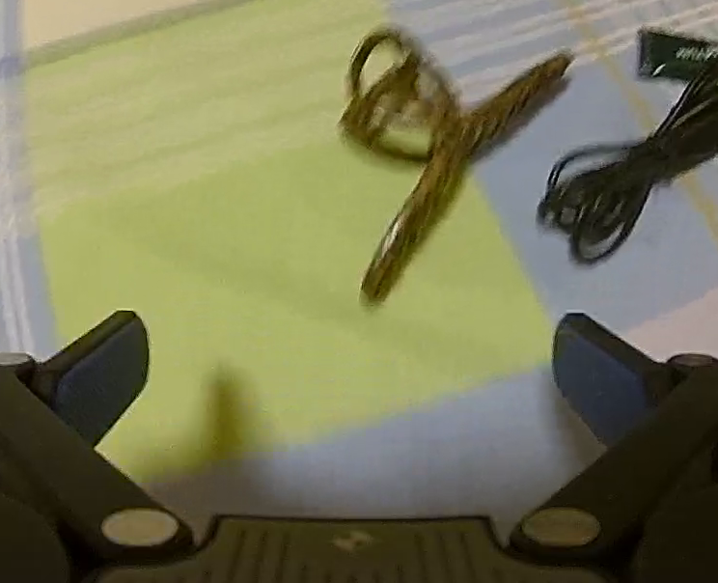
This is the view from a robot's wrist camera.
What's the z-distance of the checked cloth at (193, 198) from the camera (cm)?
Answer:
23.6 centimetres
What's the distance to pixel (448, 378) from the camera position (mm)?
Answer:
212 millimetres
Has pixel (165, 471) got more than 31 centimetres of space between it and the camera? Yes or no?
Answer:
no
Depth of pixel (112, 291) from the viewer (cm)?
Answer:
22.5 centimetres
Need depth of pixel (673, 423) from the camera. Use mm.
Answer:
85 millimetres
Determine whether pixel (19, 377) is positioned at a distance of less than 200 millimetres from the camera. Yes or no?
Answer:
yes
